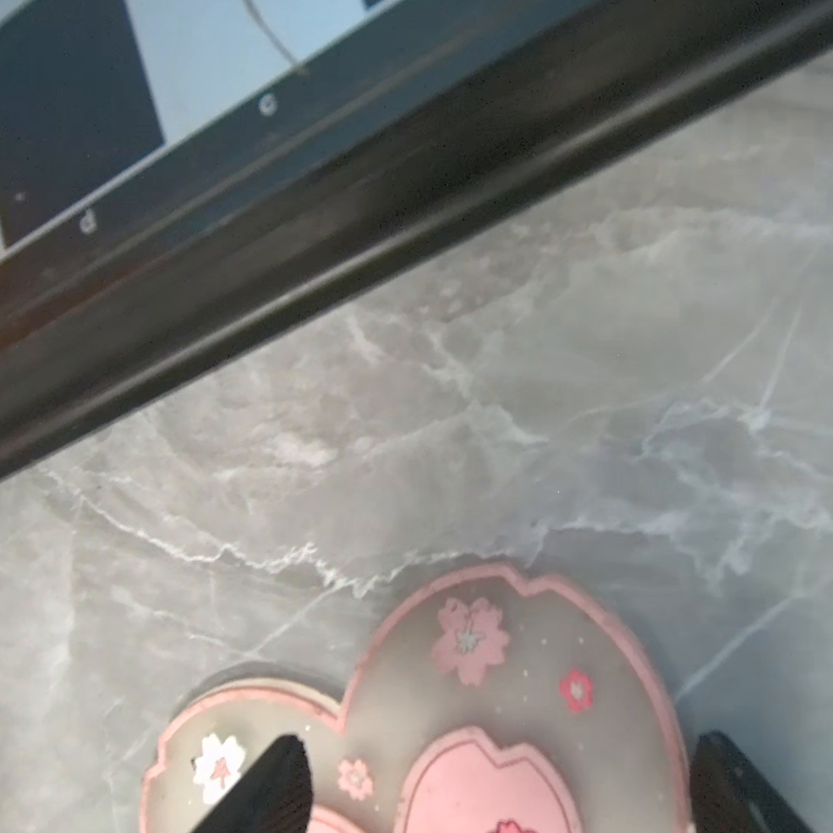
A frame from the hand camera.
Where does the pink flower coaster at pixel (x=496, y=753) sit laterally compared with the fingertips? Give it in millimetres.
1 millimeter to the right.
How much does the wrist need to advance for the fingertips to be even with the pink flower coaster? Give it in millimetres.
Approx. 9 millimeters.
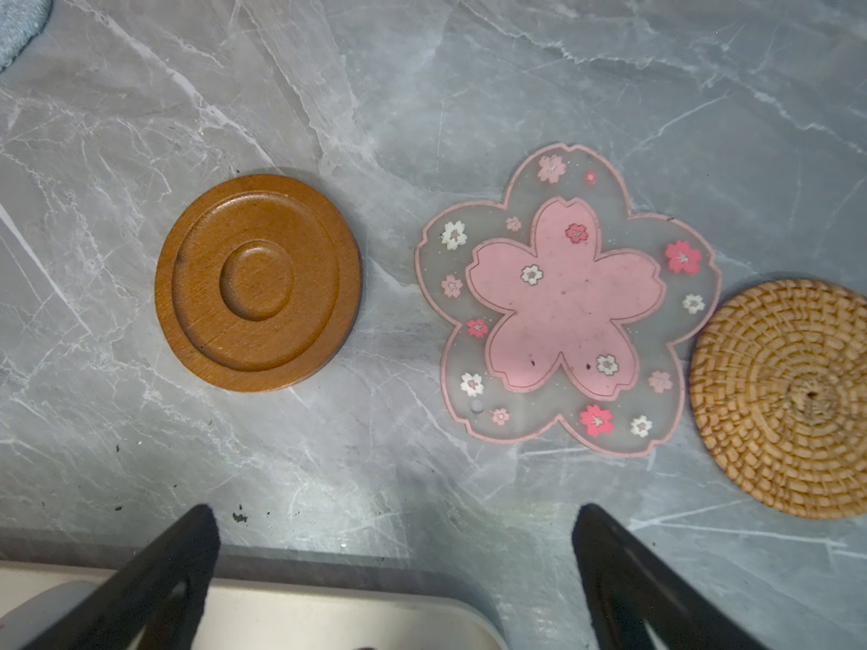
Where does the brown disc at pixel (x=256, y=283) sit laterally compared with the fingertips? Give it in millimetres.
72 millimeters to the left.
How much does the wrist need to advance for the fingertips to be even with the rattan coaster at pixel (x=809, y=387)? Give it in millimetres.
Approx. 80 millimeters.
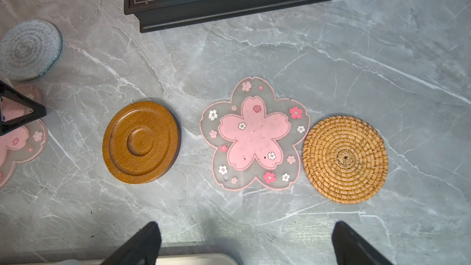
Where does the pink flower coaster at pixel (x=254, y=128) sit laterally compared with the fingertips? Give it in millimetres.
15 millimeters to the right.
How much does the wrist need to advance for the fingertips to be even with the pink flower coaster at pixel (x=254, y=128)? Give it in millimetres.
Approx. 162 millimeters.
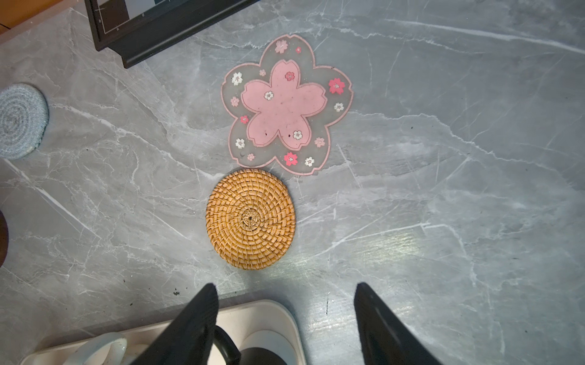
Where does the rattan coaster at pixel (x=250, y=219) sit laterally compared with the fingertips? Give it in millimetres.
37 millimeters to the left.
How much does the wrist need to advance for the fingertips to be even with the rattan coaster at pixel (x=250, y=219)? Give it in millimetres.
Approx. 130 millimeters.
